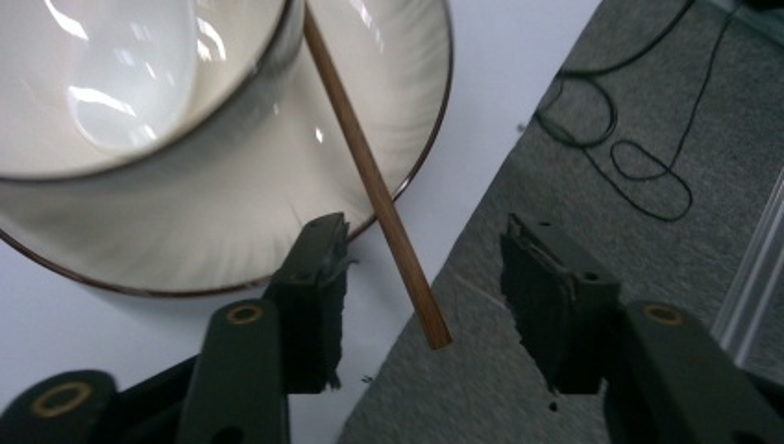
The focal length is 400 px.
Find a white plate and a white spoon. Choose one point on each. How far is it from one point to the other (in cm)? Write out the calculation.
White plate: at (143, 230), depth ≈ 14.4 cm
White spoon: at (134, 73), depth ≈ 13.7 cm
Difference in the image plane ≈ 5.4 cm
Depth difference = 14.4 - 13.7 = 0.7 cm
Straight-line distance = √(difference in the image plane² + depth difference²) = √(5.4² + 0.7²) = 5.4 cm
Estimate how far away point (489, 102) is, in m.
0.183
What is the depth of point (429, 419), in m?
0.770
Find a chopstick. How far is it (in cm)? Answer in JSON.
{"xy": [385, 217], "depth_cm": 12.8}
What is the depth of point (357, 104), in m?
0.167
